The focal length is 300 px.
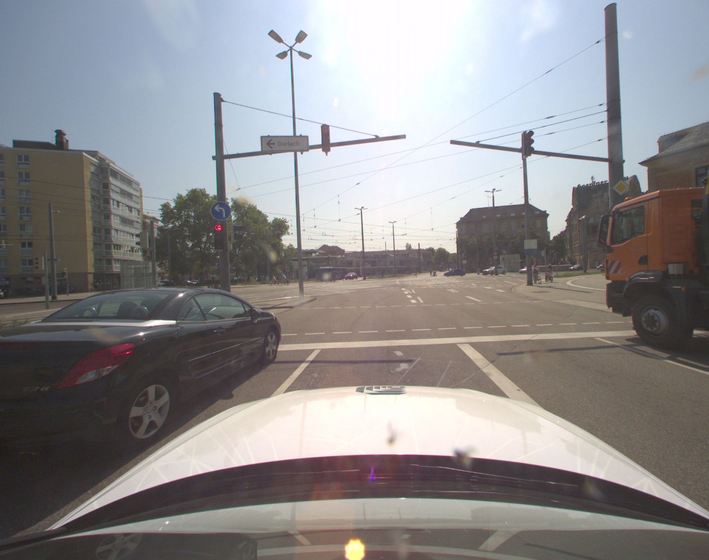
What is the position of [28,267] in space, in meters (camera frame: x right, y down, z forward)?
(-51.00, -2.07, 51.56)

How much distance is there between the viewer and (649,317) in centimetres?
551

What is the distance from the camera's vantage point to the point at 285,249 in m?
80.8

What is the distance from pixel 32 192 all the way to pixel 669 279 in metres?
74.0

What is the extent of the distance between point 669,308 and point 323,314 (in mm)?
9443

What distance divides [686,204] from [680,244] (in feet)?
2.46

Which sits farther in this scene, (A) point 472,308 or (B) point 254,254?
(B) point 254,254

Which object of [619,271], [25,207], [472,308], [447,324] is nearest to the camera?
[619,271]

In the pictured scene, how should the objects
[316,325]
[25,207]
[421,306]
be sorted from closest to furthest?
1. [316,325]
2. [421,306]
3. [25,207]

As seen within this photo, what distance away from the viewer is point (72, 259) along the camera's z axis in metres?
52.5

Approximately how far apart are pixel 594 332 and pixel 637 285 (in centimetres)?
141

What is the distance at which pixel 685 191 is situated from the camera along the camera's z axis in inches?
207

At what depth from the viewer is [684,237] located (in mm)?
5197

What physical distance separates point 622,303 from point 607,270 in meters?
0.80

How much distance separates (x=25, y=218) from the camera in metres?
51.4

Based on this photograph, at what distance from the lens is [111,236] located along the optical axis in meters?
57.8

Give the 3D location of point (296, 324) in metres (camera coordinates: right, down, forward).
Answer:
(-1.72, 1.33, 9.33)

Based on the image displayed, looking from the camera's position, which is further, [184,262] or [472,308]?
[184,262]

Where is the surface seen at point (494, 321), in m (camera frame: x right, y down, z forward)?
(4.23, 1.23, 8.84)

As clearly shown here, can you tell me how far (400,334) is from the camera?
7409 millimetres

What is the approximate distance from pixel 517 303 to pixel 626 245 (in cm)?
766

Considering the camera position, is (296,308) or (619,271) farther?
(296,308)

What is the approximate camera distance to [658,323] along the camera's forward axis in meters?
5.29
